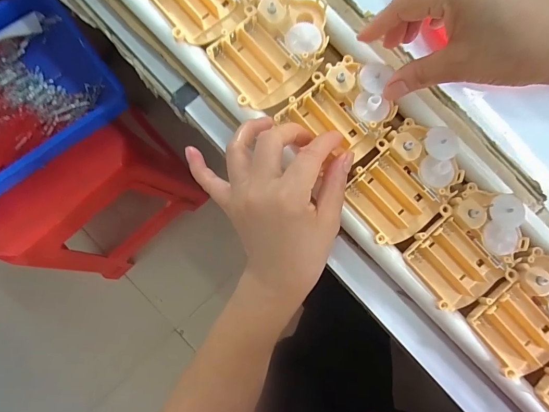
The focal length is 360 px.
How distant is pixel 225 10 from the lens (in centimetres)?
29.5

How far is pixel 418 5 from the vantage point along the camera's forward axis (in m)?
0.231

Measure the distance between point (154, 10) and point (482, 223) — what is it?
31.2cm

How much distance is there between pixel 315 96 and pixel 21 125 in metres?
0.544

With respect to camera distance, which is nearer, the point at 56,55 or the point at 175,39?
the point at 175,39

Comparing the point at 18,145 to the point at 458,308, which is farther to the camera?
the point at 18,145

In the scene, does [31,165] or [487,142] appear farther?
[31,165]

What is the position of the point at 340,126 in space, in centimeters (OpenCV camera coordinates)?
(5.4, -6.4, 29.2)

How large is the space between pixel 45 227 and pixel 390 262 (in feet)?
1.936

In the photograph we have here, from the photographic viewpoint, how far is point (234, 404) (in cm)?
31.3

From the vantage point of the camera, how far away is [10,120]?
590mm

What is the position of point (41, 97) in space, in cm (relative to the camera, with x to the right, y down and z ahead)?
(-39.1, -18.2, 59.8)

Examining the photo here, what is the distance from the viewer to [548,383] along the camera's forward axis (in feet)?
0.915

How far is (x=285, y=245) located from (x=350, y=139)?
0.361ft

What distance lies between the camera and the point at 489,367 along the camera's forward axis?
0.932 feet

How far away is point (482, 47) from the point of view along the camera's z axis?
214 millimetres

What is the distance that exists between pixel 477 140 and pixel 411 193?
9.2 cm

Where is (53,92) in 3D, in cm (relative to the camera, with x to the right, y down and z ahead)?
(-37.4, -19.1, 60.4)

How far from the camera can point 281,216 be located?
0.230 m

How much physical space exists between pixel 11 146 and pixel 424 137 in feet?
2.101

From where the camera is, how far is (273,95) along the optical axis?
0.293 metres

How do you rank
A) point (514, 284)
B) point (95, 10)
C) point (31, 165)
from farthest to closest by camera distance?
point (31, 165)
point (95, 10)
point (514, 284)

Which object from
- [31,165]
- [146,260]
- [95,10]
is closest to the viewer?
[95,10]
